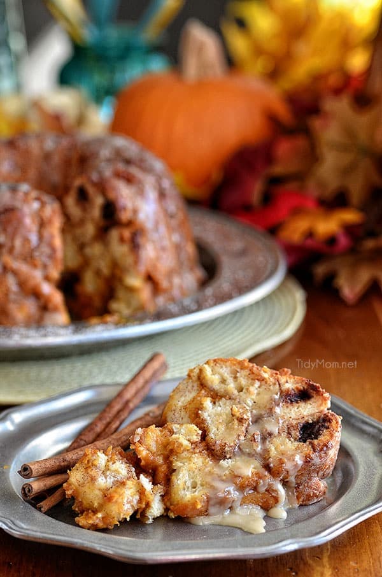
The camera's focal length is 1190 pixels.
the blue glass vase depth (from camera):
1.190 m
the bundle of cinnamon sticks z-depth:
0.566 m
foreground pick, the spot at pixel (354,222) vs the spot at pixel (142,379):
the spot at pixel (142,379)
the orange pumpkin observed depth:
0.969 m
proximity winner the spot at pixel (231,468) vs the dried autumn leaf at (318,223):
the spot at pixel (231,468)
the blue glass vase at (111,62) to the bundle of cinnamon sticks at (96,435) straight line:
0.692 m
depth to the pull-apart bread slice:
0.520 m
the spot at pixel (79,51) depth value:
1.174 m
